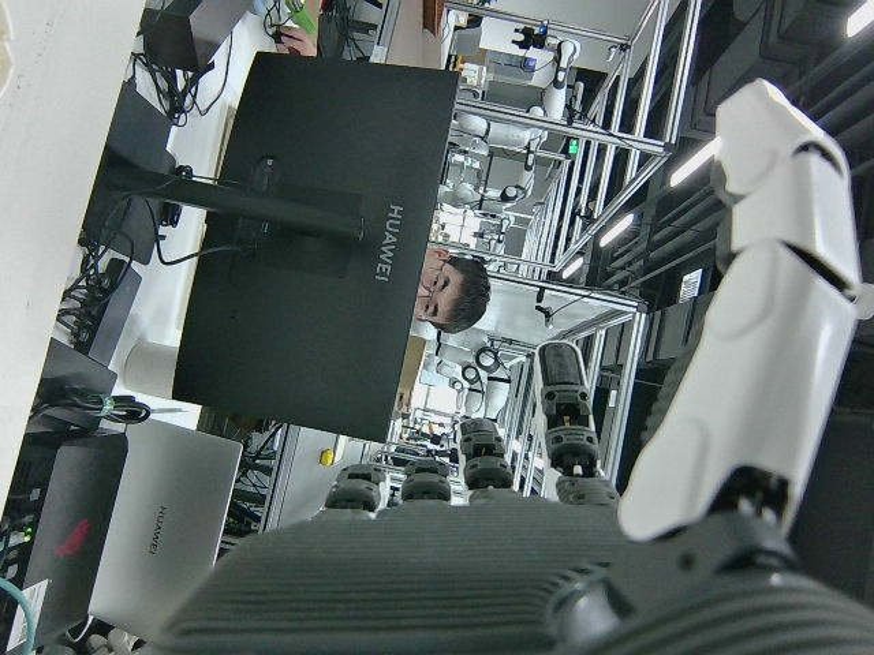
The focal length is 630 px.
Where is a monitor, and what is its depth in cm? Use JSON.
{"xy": [307, 247], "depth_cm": 85.0}
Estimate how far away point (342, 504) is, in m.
0.173
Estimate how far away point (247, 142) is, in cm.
88.7
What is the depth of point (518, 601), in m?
0.096
